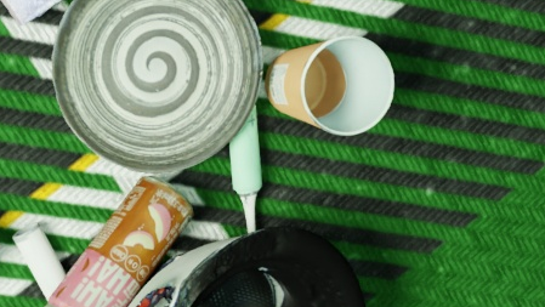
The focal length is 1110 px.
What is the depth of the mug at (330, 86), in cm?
93.6
